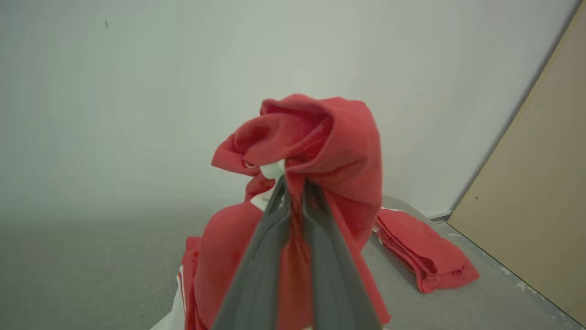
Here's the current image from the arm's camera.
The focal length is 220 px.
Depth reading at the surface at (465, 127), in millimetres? About 886mm from the camera.
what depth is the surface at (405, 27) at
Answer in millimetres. 525mm from the camera.
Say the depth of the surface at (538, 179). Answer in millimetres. About 883mm.
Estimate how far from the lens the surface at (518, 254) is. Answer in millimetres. Around 952mm.
